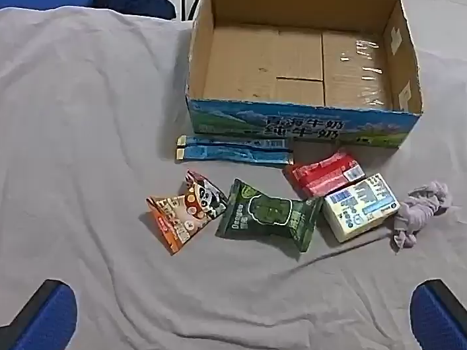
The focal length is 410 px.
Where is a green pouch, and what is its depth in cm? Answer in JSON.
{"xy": [270, 220], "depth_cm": 52.0}
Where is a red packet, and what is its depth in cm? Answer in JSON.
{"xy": [323, 174], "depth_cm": 56.5}
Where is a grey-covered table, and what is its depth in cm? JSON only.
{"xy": [29, 177], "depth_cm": 57.0}
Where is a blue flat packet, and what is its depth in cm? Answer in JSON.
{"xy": [234, 150], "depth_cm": 59.7}
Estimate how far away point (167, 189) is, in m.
0.57
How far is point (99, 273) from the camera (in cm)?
50.8
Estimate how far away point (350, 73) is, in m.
0.67
